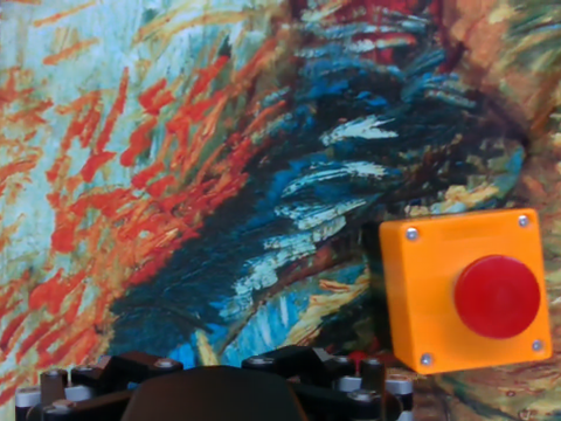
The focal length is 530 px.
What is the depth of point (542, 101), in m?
0.334
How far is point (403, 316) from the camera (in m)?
0.276
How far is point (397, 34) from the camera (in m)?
0.333
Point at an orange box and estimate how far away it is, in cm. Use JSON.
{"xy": [462, 259], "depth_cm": 26.8}
